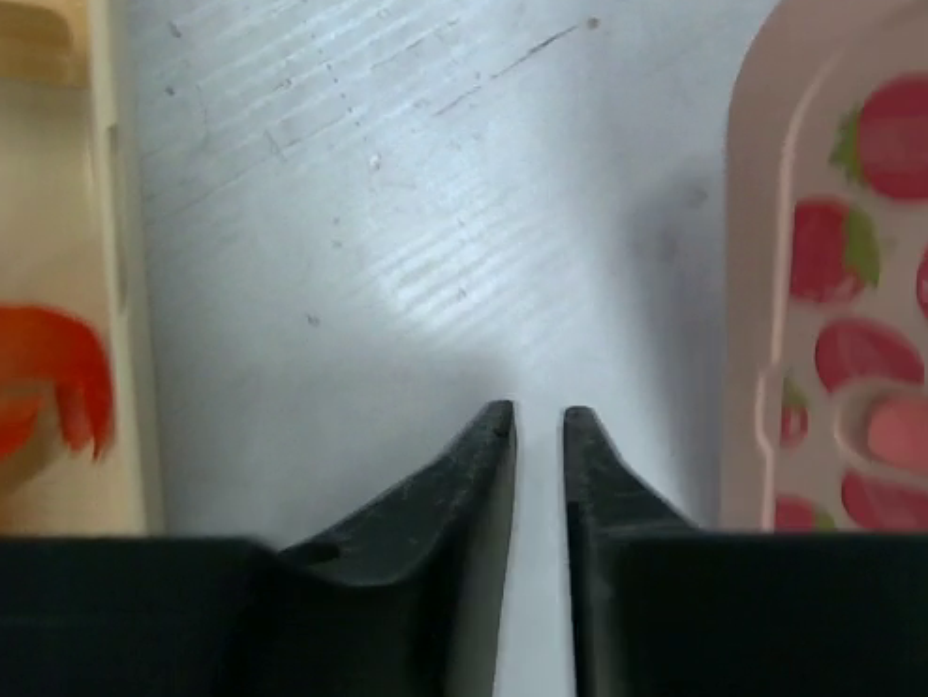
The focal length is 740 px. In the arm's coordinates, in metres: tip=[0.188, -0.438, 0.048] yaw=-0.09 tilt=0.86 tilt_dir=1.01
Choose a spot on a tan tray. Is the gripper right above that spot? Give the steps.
Tan tray: pixel (59, 186)
Going straight down, the gripper lands at: (493, 398)
Offset right in the image: about -0.080 m
Offset up in the image: about 0.046 m
Image right, in the arm's axes = (cos(yaw), sin(yaw)) = (cos(-0.09), sin(-0.09)) = (0.996, -0.090)
Image up, in the arm's axes = (-sin(yaw), cos(yaw)) = (0.090, 0.996)
Move = offset right * image right + offset up * image up = -0.080 * (0.996, -0.090) + 0.046 * (0.090, 0.996) = (-0.076, 0.053) m
New position = tip + move = (0.188, -0.438) + (-0.076, 0.053) = (0.112, -0.385) m
Length of the move = sqrt((-0.076)^2 + 0.053^2) = 0.093 m
Lined up (within 0.02 m)? 0.093 >= 0.02, so no
